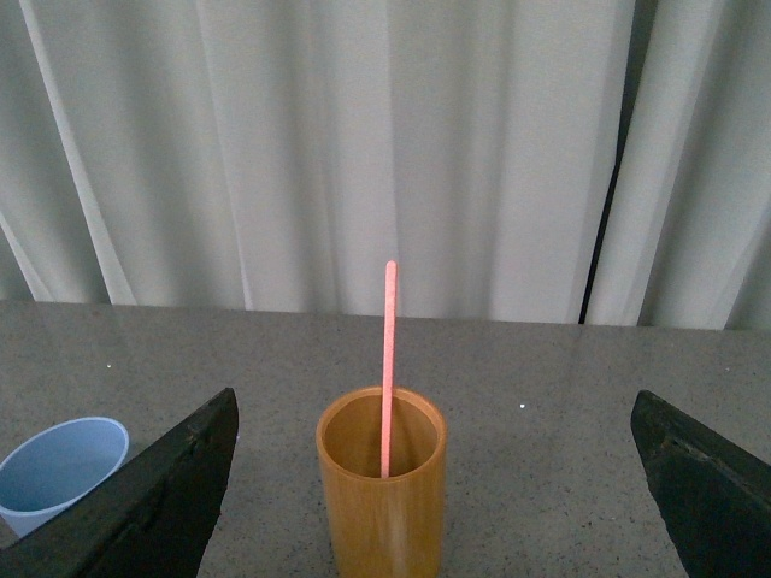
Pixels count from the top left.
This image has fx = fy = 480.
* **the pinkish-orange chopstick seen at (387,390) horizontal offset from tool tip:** Left 0.8 cm
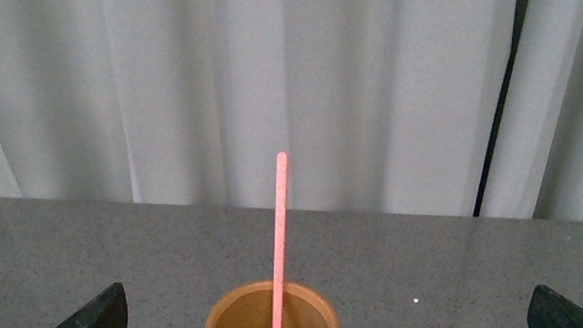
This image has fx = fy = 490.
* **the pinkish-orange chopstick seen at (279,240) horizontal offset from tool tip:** Left 0.8 cm
